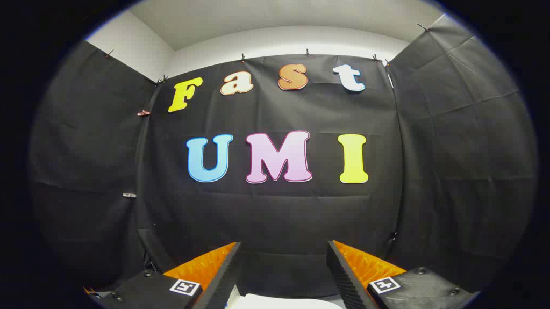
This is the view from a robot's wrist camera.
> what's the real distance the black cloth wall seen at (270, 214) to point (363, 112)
That's roughly 84.1 cm.
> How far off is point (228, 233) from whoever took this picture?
It's about 83.8 cm away.
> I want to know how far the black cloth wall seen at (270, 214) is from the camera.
I'd estimate 83.5 cm.
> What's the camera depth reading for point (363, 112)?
It's about 92.0 cm away.
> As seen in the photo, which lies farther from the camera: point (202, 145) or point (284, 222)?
The more distant is point (202, 145).
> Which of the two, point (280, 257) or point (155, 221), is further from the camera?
Point (155, 221), by depth.
